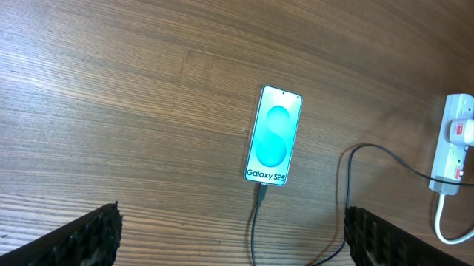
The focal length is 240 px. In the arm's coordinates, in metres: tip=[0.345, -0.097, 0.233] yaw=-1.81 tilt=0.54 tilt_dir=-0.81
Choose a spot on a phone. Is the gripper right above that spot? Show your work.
Phone: at (278, 111)
Where the gripper would land: (180, 155)
Offset right in the image ≈ 0.145 m
Offset up in the image ≈ 0.066 m
Image right, in the arm's axes = (cos(yaw), sin(yaw)) = (cos(-1.81), sin(-1.81)) = (-0.237, -0.972)
Image up, in the arm's axes = (-sin(yaw), cos(yaw)) = (0.972, -0.237)
Move = offset right · image right + offset up · image up = 0.145 · (-0.237, -0.972) + 0.066 · (0.972, -0.237) = (0.030, -0.157) m
Target = tip + move = (0.345, -0.097) + (0.030, -0.157) = (0.375, -0.254) m
Length of the move = √(0.030² + (-0.157)²) = 0.160 m
Lined up (within 0.02 m)? 0.160 ≥ 0.02, so no
